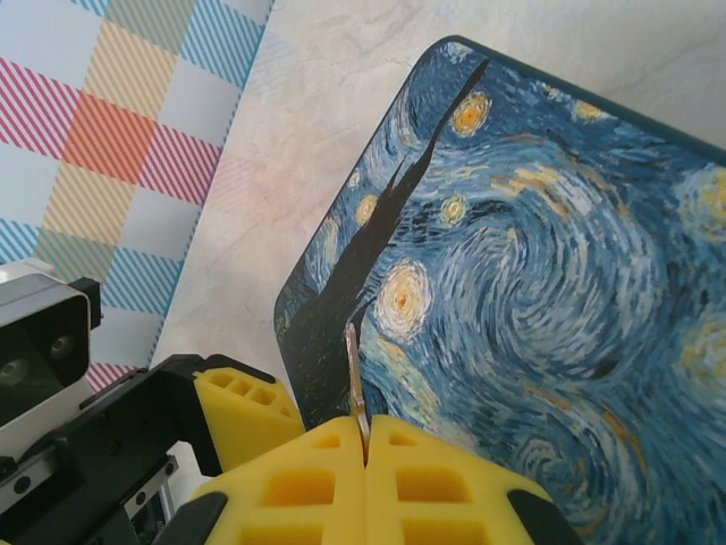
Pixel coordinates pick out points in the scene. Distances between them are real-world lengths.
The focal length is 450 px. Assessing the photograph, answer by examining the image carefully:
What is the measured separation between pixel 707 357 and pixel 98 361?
722 millimetres

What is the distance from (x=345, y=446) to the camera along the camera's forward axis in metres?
0.078

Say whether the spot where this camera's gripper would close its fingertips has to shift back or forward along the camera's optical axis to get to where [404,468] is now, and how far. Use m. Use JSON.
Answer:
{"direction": "back", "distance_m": 0.022}

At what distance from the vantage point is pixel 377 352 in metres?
0.132

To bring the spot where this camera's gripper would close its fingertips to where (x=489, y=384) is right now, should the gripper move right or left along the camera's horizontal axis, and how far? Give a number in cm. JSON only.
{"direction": "right", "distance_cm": 2.8}

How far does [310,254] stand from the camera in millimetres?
177

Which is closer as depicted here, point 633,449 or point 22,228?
point 633,449

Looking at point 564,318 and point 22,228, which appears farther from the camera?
point 22,228

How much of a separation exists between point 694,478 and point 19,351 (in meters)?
0.187

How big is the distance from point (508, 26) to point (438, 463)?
0.228 m

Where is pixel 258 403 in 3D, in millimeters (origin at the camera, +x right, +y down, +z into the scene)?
(-46, 60, 207)

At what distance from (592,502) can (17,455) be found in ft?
0.650

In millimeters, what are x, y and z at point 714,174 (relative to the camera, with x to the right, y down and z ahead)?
(60, -17, 74)

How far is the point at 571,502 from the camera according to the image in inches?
3.16

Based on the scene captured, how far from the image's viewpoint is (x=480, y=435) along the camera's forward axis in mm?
98

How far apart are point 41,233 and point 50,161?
0.297ft

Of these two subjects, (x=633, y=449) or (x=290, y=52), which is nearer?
(x=633, y=449)

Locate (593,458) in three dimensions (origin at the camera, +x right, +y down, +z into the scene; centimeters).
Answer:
(4.2, 3.3, 7.9)

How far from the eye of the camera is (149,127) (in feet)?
1.905

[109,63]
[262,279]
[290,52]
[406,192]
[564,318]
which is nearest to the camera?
[564,318]

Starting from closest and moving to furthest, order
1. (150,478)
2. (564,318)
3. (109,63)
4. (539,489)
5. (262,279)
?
(539,489)
(564,318)
(150,478)
(262,279)
(109,63)

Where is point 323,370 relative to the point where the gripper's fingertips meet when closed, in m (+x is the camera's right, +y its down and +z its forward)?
(-0.013, -0.002, 0.059)

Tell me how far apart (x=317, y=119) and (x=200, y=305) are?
251 millimetres

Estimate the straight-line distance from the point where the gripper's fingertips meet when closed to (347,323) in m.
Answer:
0.057

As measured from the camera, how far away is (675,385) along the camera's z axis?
2.81 inches

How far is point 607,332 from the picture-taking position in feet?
0.268

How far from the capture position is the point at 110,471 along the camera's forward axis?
193 mm
